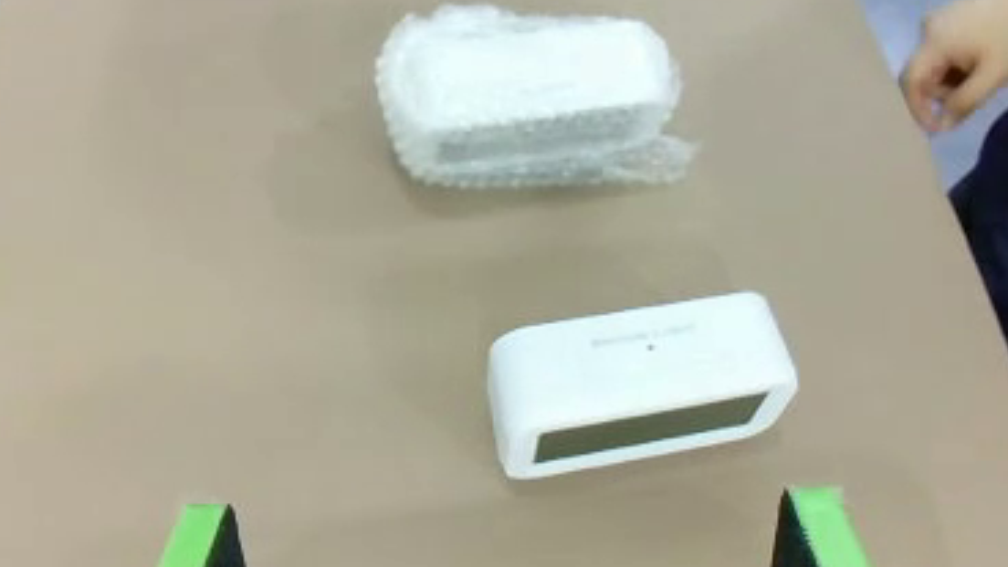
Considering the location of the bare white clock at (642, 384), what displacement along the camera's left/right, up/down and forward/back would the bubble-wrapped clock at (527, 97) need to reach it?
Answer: 47 mm to the right, then 134 mm down, then 74 mm back
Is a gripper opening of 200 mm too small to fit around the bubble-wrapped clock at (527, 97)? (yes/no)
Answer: No
